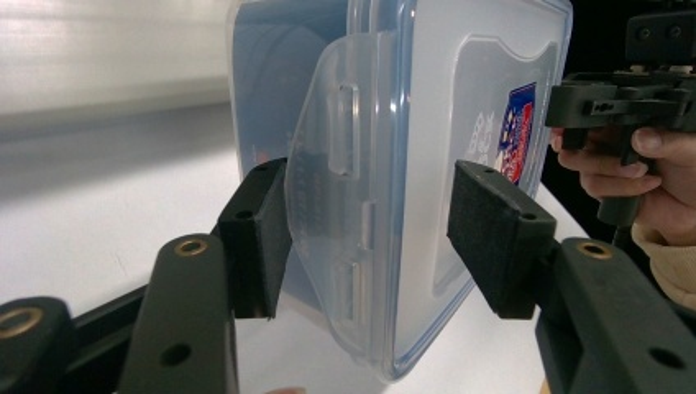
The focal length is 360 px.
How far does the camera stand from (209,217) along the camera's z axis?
19.9cm

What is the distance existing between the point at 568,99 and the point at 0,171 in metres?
0.284

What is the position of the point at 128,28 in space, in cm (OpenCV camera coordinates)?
(-14.7, -11.3, 23.7)

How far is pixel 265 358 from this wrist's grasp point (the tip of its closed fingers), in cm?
11.5

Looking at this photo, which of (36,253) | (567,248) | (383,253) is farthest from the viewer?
(36,253)

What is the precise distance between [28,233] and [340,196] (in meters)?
0.146

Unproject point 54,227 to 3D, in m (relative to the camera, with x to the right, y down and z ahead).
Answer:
(-0.131, 0.013, 0.158)

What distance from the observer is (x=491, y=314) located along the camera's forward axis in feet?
0.924

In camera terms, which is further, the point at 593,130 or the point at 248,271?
the point at 593,130

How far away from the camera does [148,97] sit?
21.5cm

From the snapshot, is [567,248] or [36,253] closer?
[567,248]

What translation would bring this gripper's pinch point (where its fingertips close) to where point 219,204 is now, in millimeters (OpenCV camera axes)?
(-80, 9, 99)

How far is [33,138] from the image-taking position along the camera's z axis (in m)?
0.174

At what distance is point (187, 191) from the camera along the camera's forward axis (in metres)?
0.201

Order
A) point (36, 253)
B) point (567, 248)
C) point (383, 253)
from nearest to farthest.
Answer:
point (567, 248), point (383, 253), point (36, 253)

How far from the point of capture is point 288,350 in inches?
7.09

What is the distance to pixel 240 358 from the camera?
0.167m

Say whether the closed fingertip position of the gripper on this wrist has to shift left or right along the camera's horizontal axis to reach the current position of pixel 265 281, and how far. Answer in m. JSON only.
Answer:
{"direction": "left", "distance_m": 0.023}

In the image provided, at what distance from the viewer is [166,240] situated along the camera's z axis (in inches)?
7.06

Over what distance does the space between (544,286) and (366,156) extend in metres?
0.050

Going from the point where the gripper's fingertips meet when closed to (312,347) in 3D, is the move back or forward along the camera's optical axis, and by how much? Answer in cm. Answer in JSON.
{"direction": "forward", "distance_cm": 8.0}

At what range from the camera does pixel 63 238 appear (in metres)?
0.157

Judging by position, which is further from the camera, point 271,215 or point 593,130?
point 593,130

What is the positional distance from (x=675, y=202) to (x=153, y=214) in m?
0.337

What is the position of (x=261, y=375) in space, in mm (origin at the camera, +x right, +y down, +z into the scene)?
(-41, 84, 167)

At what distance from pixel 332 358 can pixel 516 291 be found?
135 mm
